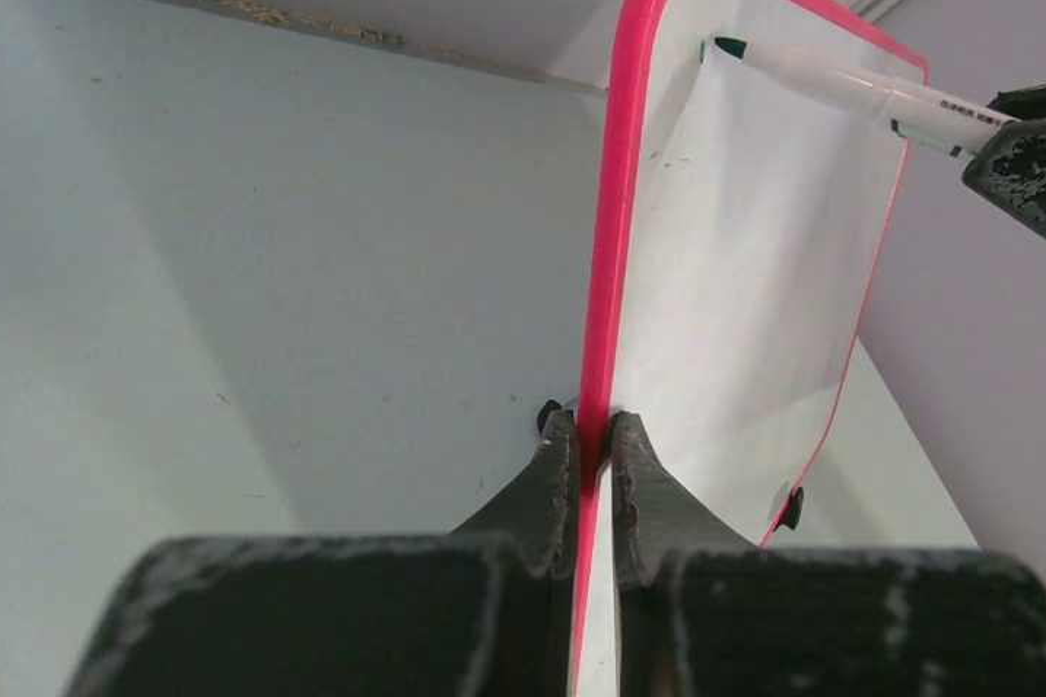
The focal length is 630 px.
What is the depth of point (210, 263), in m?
0.268
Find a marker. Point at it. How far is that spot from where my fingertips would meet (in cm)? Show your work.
Where the fingertips would meet: pixel (601, 428), depth ≈ 14.9 cm
Marker: pixel (937, 120), depth ≈ 12.3 cm
Ahead = object depth − fingertip depth = 12.3 − 14.9 = -2.6 cm
Right of the fingertips ≈ 6.7 cm
Down from the fingertips ≈ -6.4 cm
Distance = √(ahead² + right² + down²) = √((-2.6)² + 6.7² + (-6.4)²) = 9.6 cm
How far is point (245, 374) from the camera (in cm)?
25.8
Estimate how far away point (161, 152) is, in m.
0.276
